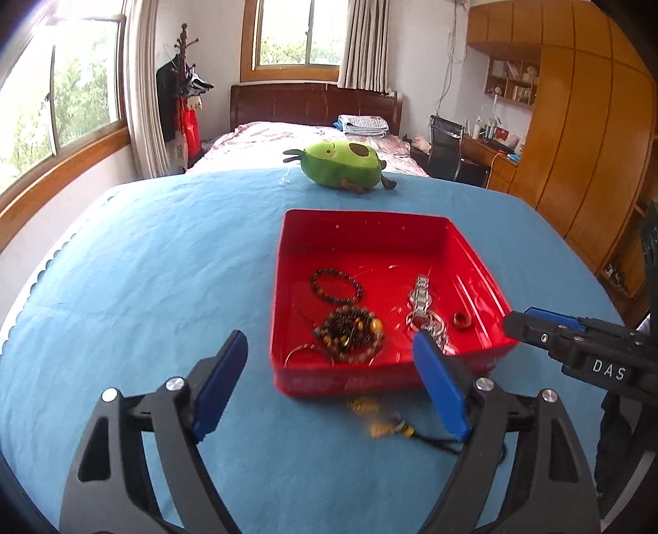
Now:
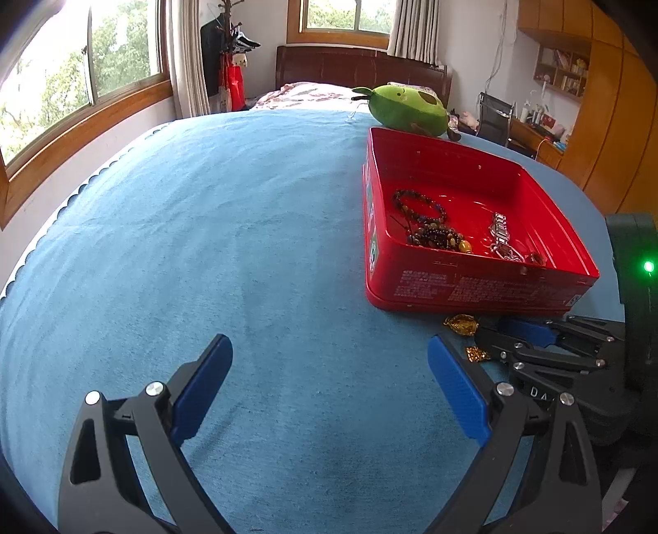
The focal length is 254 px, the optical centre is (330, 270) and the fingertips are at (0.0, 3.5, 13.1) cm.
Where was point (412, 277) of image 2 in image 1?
[303, 381]
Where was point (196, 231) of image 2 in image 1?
[144, 327]
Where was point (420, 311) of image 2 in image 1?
[324, 398]
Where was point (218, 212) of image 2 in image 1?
[160, 307]
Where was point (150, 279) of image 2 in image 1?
[113, 373]
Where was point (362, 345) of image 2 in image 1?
[273, 428]
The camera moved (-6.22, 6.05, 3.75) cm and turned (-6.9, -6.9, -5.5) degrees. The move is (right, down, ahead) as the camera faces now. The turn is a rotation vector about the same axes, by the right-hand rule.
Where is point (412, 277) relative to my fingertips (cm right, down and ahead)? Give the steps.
In image 1: (303, 381)
Lens distortion: too large to triangulate
Estimated depth ≈ 16.6 cm
Right of the camera ≈ 5.6 cm
Down from the camera ≈ 0.5 cm
Offset = (right, down, depth) - fingertips = (5.6, 0.5, 16.6) - (0.0, 3.5, 13.1) = (5.6, -3.0, 3.5) cm
If I closed now, would that point be between the fingertips? no
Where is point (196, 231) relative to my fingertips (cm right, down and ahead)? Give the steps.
In image 1: (144, 327)
Lens distortion: too large to triangulate
Estimated depth ≈ 24.0 cm
Right of the camera ≈ -14.2 cm
Down from the camera ≈ -4.2 cm
Offset = (right, down, depth) - fingertips = (-14.2, -4.2, 24.0) - (0.0, 3.5, 13.1) = (-14.2, -7.7, 10.9) cm
If I closed now, would that point be between the fingertips? no
